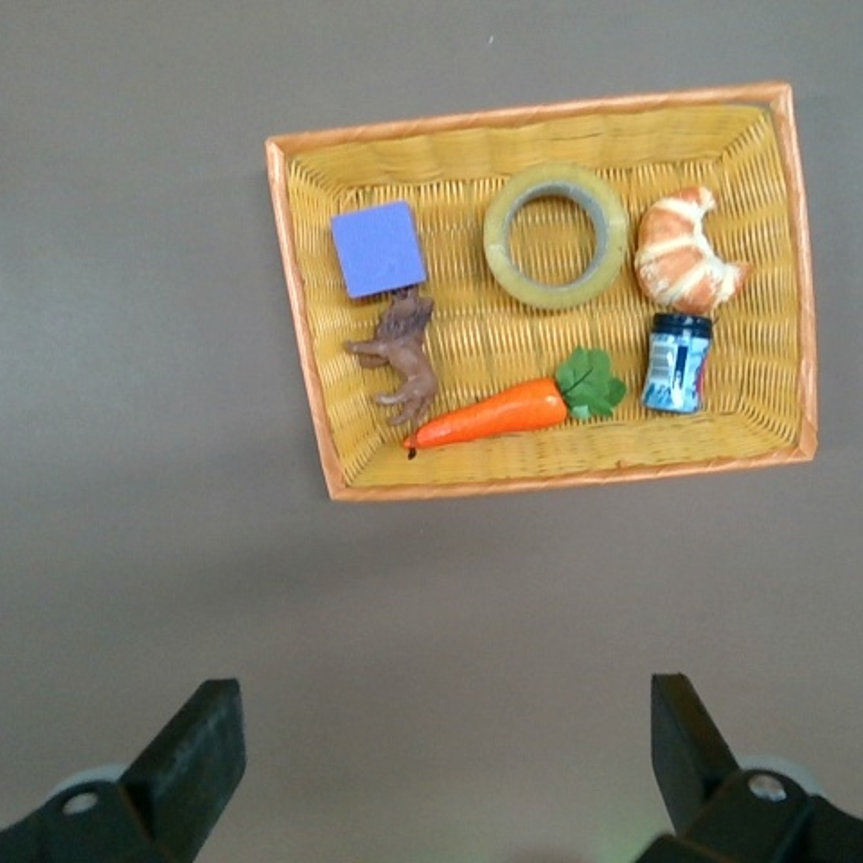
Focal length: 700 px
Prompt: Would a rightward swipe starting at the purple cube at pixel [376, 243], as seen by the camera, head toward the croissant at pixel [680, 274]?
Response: yes

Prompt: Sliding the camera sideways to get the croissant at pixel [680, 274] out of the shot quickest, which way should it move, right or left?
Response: left

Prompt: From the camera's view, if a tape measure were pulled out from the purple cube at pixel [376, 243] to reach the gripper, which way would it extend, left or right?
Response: right

